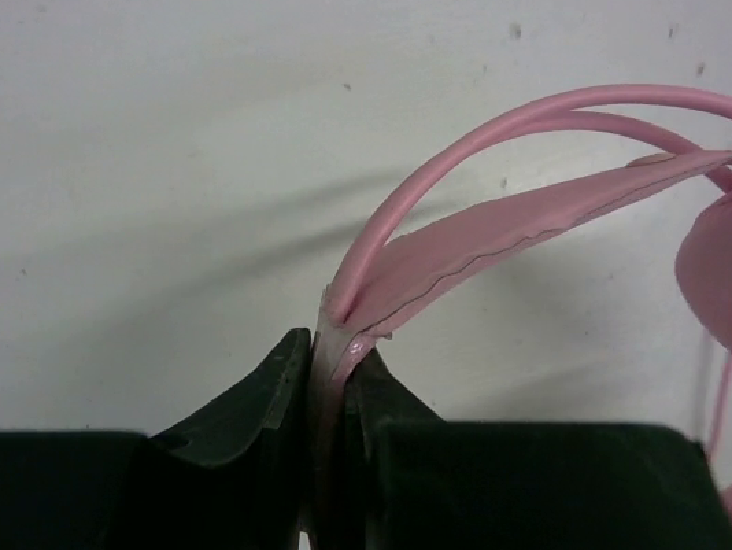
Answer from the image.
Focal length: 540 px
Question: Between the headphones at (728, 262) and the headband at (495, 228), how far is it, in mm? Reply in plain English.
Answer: Straight-line distance, the headband at (495, 228) to the headphones at (728, 262): 85 mm.

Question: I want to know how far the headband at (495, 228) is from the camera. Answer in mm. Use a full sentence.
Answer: In camera coordinates, the headband at (495, 228) has a depth of 132 mm.

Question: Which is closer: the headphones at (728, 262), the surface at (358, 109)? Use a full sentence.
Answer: For the headphones at (728, 262) versus the surface at (358, 109), closer to the camera is the headphones at (728, 262).

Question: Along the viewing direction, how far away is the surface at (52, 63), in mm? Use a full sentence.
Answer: From the viewpoint of this photo, the surface at (52, 63) is 280 mm away.

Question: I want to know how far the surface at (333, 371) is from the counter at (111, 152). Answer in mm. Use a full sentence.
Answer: The distance separating the surface at (333, 371) and the counter at (111, 152) is roughly 235 mm.

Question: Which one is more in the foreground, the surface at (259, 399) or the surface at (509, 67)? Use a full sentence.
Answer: Of the two, the surface at (259, 399) and the surface at (509, 67), the one nearest the camera is the surface at (259, 399).

